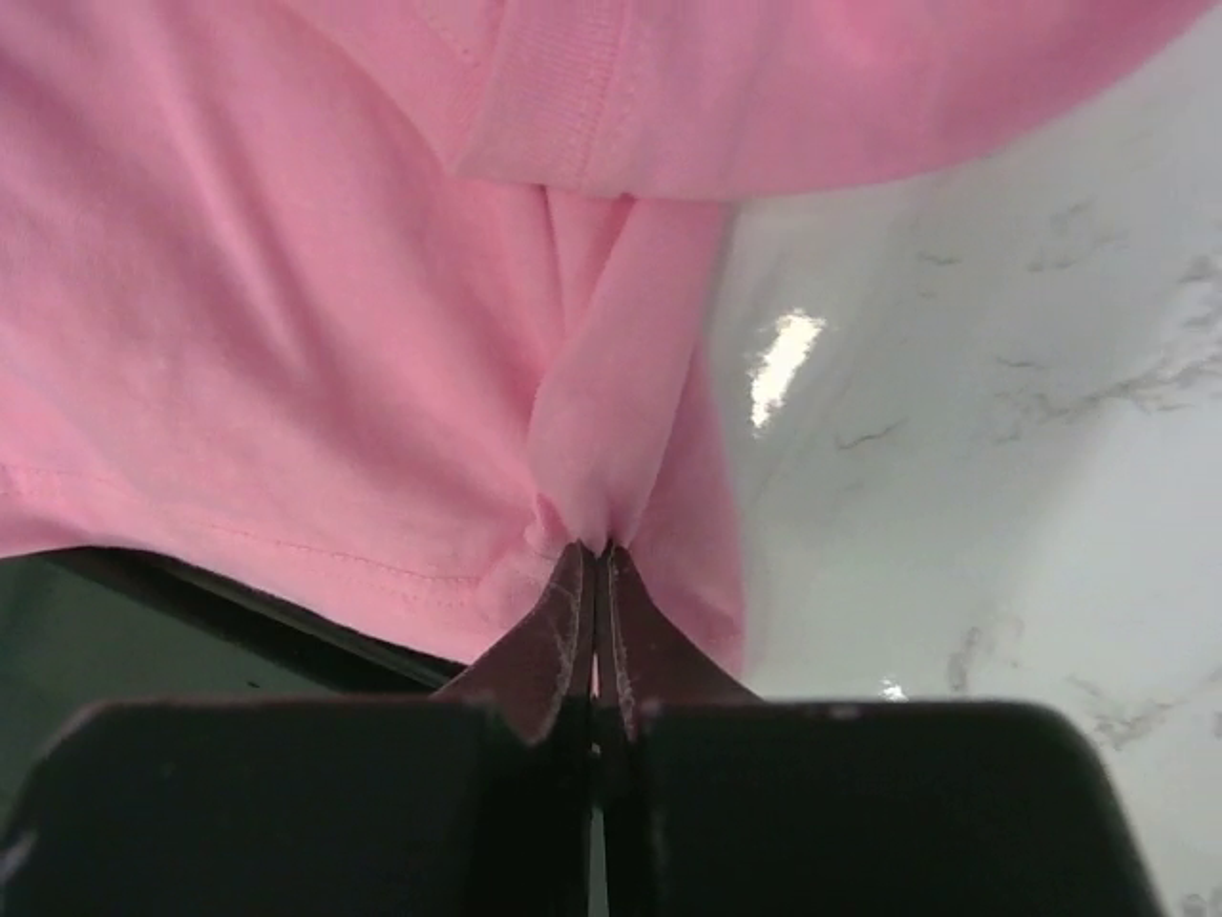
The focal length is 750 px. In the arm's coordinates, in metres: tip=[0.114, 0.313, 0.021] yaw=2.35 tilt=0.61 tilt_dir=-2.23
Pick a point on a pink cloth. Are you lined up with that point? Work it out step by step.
Pink cloth: at (337, 354)
Where the gripper would land if lowered vertically: (602, 548)
Error right in the picture ≈ -0.051 m
Error up in the picture ≈ 0.041 m
Picture right, in the arm's axes = (cos(yaw), sin(yaw)) = (cos(2.35), sin(2.35)) = (-0.703, 0.711)
Picture up, in the arm's axes = (-sin(yaw), cos(yaw)) = (-0.711, -0.703)
Move = error right × picture right + error up × picture up = -0.051 × (-0.703, 0.711) + 0.041 × (-0.711, -0.703) = (0.007, -0.065) m
New position = tip + move = (0.114, 0.313) + (0.007, -0.065) = (0.121, 0.248) m
Length of the move = √(0.007² + (-0.065)²) = 0.065 m
Lined up (within 0.02 m)? 0.065 ≥ 0.02, so no
